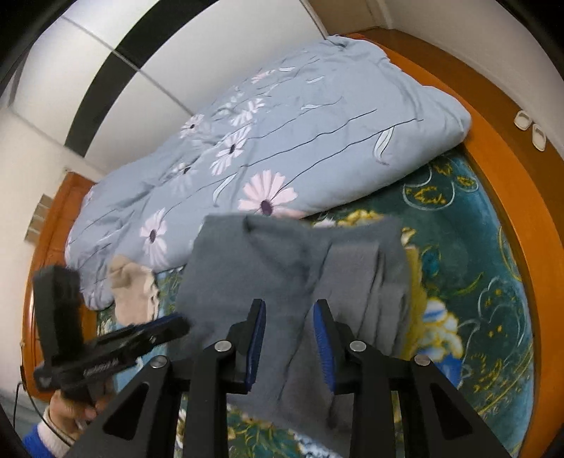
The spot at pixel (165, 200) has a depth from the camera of 692 mm.
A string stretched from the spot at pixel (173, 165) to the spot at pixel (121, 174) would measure 647 mm.
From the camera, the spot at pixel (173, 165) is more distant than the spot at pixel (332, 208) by 443 mm.
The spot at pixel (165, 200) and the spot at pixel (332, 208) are 602 mm apart.
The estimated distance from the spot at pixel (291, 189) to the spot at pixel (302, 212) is 52 mm.
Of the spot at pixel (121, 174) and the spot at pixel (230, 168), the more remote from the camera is the spot at pixel (121, 174).
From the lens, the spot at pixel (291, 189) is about 417 mm away.
